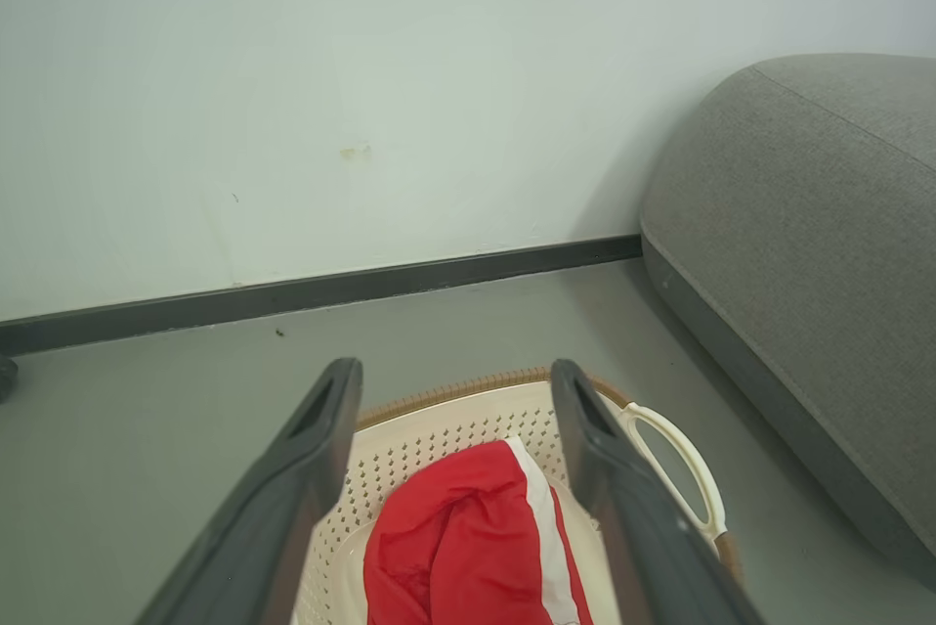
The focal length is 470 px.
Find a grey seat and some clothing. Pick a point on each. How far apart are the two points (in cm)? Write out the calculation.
Grey seat: at (860, 211), depth ≈ 38.0 cm
Clothing: at (477, 607), depth ≈ 38.1 cm
Offset across the image ≈ 45.9 cm
Depth offset = 38.1 - 38.0 = 0.1 cm
Total distance = √(offset across the image² + depth offset²) = √(45.9² + 0.1²) = 45.9 cm
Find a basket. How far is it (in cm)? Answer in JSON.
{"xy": [486, 410], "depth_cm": 40.4}
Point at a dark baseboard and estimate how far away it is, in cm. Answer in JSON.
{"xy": [82, 327], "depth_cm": 51.6}
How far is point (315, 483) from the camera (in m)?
0.080
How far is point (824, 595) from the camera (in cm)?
44.8
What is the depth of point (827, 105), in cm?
41.1
